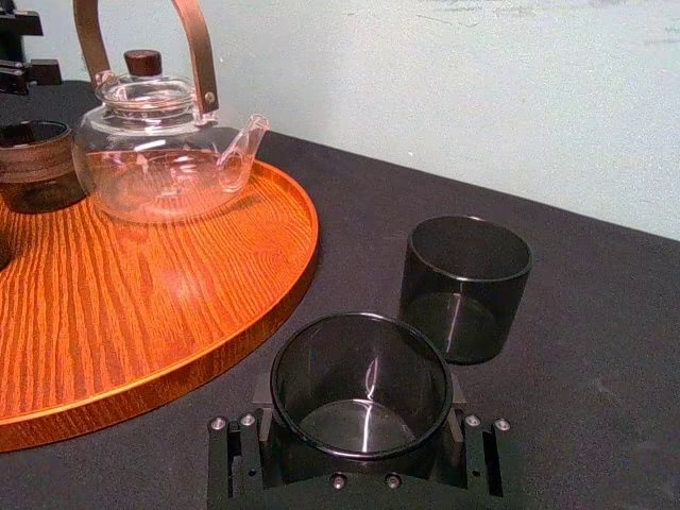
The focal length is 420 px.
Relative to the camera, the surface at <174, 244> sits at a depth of 32.1 centimetres.
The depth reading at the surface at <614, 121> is 34.4 centimetres.
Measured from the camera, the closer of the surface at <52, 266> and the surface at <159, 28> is the surface at <52, 266>.
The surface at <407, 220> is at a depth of 36.9 centimetres.
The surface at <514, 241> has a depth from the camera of 23.7 centimetres.
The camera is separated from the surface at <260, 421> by 15.4 centimetres.
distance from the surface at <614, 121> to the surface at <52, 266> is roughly 45.1 centimetres
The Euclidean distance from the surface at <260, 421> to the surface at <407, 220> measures 25.1 centimetres.
